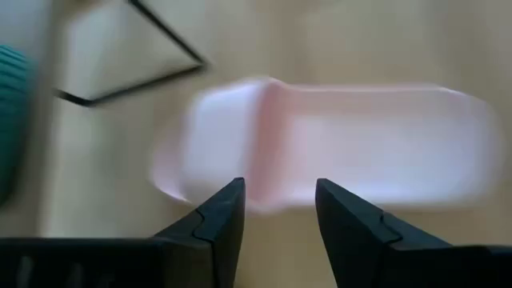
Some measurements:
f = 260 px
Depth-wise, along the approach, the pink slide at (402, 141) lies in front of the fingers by 8 centimetres.
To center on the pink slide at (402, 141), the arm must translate right.
